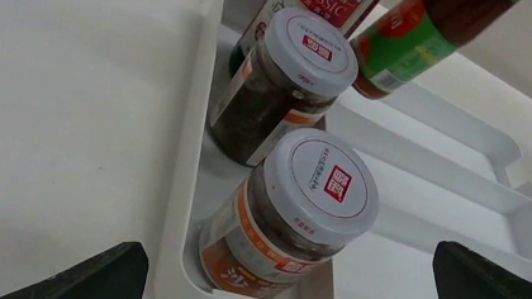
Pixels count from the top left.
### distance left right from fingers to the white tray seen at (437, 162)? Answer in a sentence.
With respect to the gripper tips, the lateral displacement of the white tray is 12.6 cm right.

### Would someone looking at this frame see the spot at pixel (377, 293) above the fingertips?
No.

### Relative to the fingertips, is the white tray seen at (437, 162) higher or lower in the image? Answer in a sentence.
In the image, the white tray seen at (437, 162) appears higher than the fingertips.

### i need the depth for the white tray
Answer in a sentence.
Judging by eye, the white tray is 44.8 cm from the camera.

